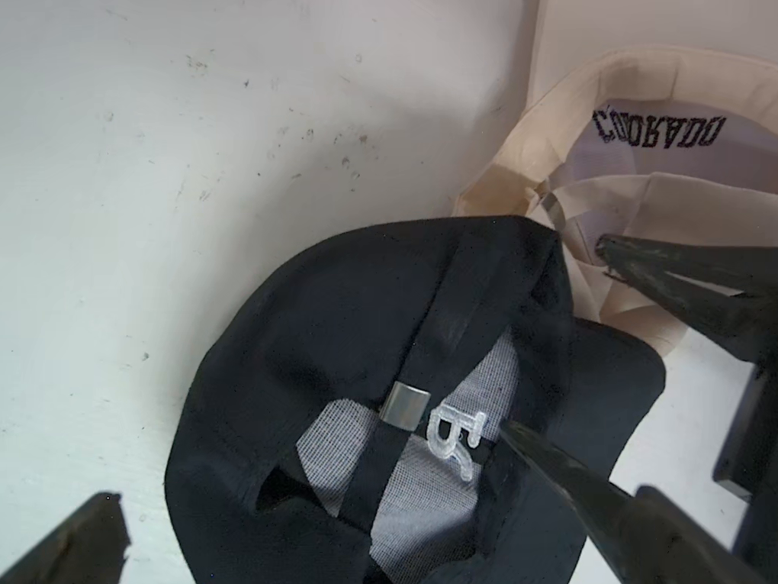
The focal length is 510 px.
For the fingertips to be even with the metal buckle, the arm must advance 9.5 cm.
The sideways correction needed to align the end effector with the metal buckle is 1.1 cm right.
The lateral shift required before the jaws line up with the strap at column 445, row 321 is 2.6 cm right.
The approach depth from the fingertips to the strap is about 10.0 cm.
